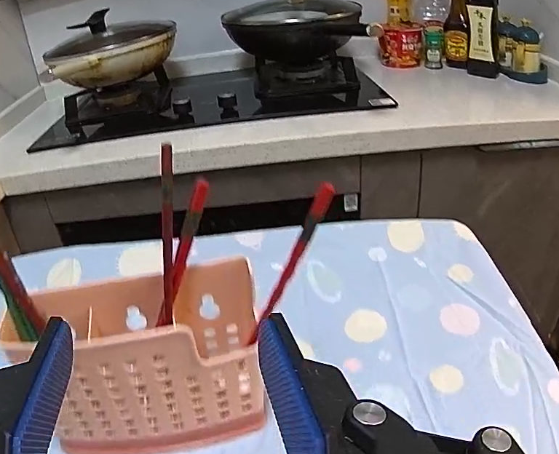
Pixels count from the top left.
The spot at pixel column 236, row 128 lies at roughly 0.82 m from the camera.
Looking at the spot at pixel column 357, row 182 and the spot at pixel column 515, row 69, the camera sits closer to the spot at pixel column 357, row 182.
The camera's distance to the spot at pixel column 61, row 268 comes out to 0.56 m.
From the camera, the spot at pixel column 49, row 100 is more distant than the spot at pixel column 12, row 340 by 0.92 m.
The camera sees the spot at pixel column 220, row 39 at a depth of 1.21 m.
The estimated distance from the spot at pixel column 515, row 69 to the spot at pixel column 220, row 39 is 0.82 m.
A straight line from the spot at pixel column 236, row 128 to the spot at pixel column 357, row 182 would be 0.24 m long.
